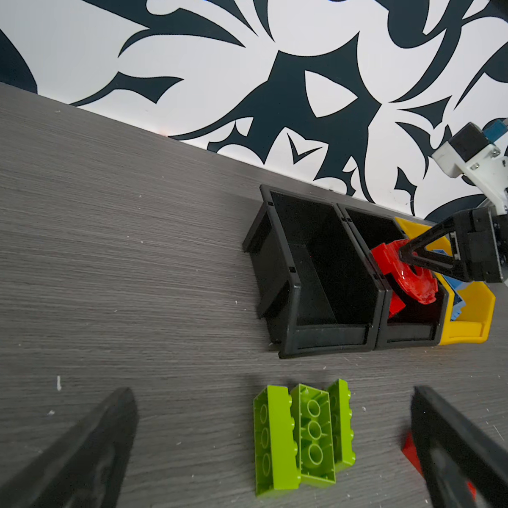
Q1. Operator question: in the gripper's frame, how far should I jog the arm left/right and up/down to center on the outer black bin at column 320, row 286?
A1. To line the gripper up with the outer black bin at column 320, row 286 in its own frame, it should move 0.072 m right and 0.134 m down.

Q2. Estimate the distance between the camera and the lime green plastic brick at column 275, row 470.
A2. Depth: 0.195 m.

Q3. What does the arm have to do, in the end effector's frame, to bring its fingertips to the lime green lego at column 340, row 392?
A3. In the end effector's own frame, reaching the lime green lego at column 340, row 392 takes a move of 0.067 m right, 0.145 m down and 0.114 m forward.

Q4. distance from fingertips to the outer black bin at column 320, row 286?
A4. It measures 0.300 m.

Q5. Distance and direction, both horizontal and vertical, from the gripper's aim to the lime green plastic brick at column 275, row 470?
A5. The move is 0.005 m right and 0.130 m down.

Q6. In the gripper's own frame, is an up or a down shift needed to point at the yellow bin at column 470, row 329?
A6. For pointing at the yellow bin at column 470, row 329, the required vertical shift in the tool frame is down.

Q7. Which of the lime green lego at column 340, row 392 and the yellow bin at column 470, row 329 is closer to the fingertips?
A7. The lime green lego is nearest.

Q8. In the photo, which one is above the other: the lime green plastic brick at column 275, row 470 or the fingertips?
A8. The fingertips appear above the lime green plastic brick at column 275, row 470 in the photo.

